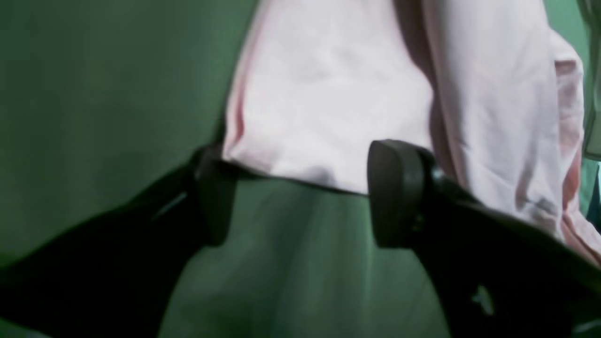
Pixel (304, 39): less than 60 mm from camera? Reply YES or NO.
NO.
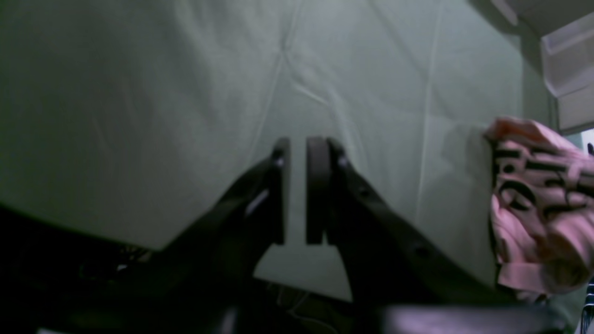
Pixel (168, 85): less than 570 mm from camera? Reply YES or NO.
YES.
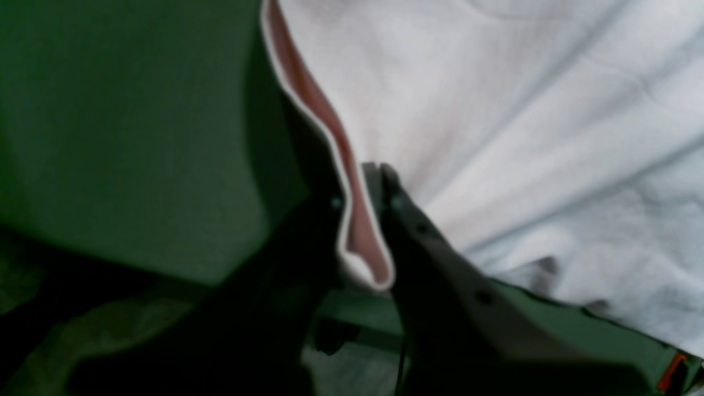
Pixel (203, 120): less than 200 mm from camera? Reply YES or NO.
YES.
